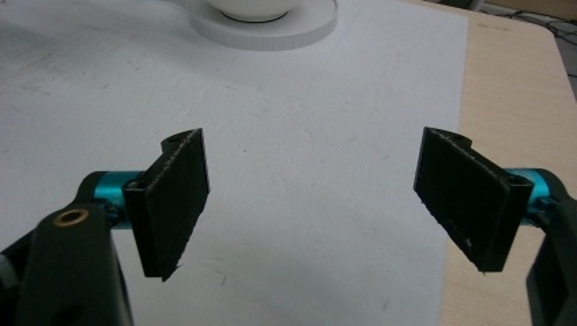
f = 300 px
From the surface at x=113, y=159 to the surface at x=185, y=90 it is 0.082 m.
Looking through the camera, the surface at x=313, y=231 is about 0.168 m away.
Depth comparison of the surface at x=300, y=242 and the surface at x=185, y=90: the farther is the surface at x=185, y=90.
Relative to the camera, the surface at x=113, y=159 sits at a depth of 0.194 m.
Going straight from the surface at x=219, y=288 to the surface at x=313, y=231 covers 0.058 m.
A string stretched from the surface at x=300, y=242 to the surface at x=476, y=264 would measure 0.096 m.
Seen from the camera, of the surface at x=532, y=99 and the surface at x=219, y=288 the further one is the surface at x=532, y=99.
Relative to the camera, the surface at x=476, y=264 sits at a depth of 0.081 m.
